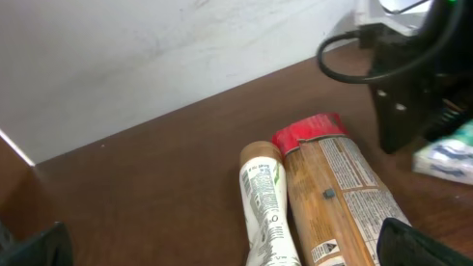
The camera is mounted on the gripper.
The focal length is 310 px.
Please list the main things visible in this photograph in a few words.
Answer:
Two tan items with white markings, a green-and-white item, a brown table, a pale wall and black gripper parts.
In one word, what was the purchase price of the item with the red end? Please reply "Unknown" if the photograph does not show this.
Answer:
Unknown
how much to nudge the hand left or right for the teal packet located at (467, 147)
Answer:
19.7 cm to the right, roughly.
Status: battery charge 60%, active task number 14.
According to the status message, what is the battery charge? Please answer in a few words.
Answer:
The charge is 60%.
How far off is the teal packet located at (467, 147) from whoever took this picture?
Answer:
It's 25.4 cm away.
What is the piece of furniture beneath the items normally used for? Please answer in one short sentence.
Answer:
It is normally used to support objects on a flat surface.
